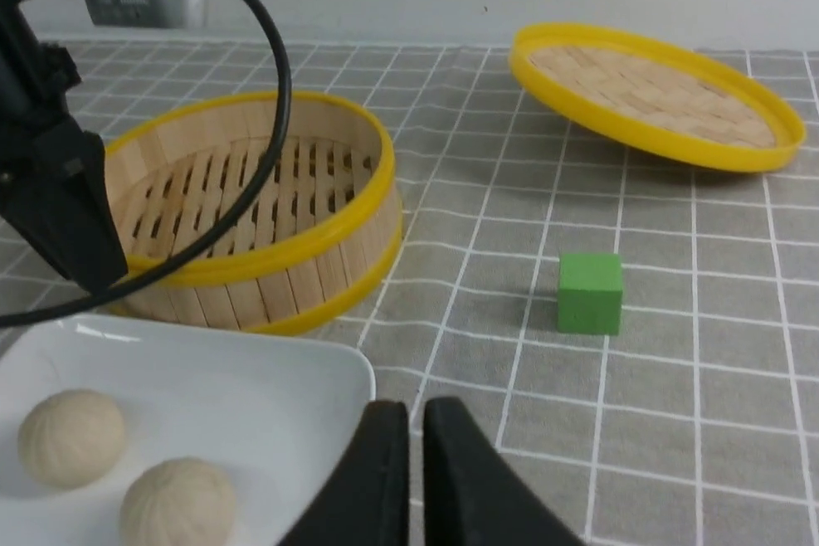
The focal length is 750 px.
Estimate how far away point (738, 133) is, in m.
0.558
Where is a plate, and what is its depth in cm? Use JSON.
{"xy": [644, 90], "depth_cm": 61.0}
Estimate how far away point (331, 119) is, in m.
0.583
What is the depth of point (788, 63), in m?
0.696
